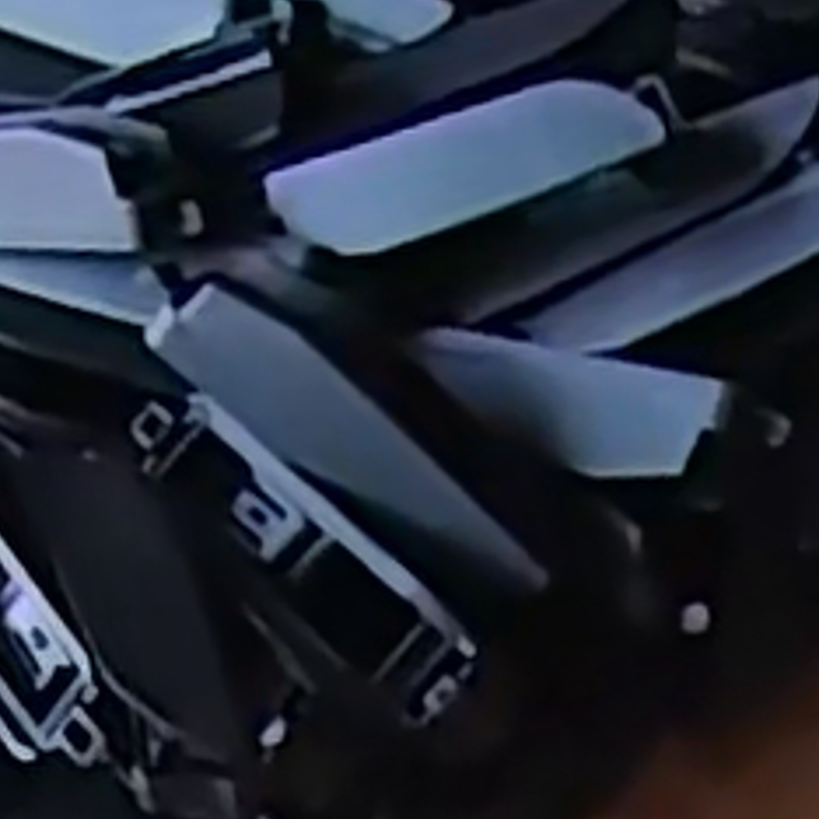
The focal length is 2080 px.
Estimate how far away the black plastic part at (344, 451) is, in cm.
30.1
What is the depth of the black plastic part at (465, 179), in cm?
31.8
